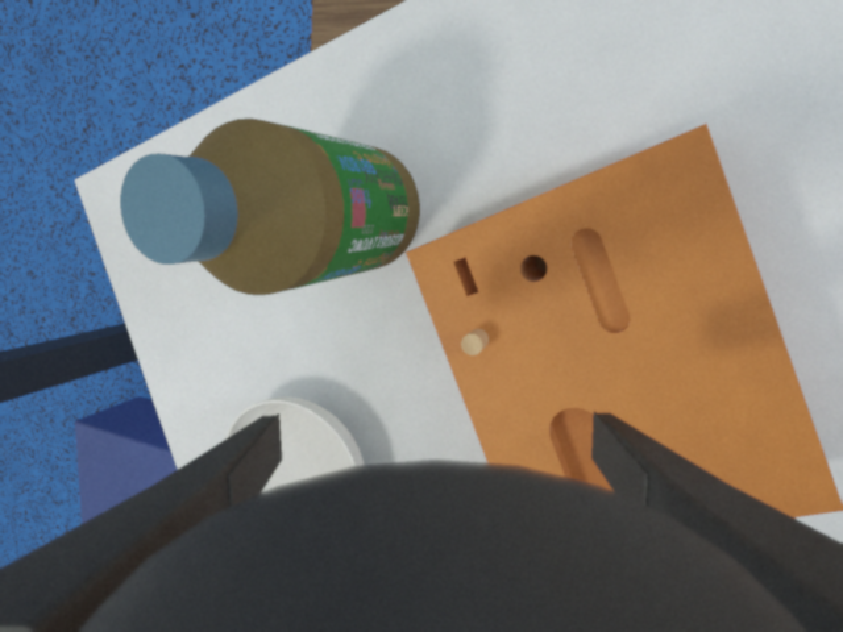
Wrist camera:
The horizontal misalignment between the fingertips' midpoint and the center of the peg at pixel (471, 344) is 12 millimetres.
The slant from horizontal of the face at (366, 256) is 90°.
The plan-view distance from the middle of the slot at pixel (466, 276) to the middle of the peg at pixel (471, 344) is 25 millimetres.
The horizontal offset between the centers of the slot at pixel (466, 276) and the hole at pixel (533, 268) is 26 millimetres.
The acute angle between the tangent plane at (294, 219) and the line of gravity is 34°.
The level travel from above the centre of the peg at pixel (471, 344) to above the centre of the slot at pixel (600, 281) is 51 millimetres.
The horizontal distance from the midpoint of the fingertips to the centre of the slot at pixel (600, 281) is 52 millimetres.
